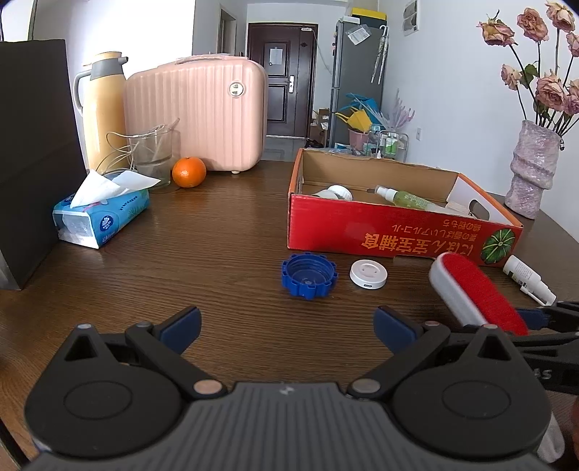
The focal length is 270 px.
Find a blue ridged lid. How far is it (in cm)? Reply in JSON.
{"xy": [308, 275], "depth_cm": 27.5}
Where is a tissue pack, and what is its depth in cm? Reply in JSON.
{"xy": [91, 224], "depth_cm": 27.8}
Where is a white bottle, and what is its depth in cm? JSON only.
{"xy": [513, 262], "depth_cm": 27.9}
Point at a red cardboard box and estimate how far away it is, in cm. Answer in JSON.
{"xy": [366, 226], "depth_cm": 29.5}
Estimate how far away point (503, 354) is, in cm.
6.4
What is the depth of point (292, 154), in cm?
370.0
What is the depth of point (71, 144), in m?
0.328
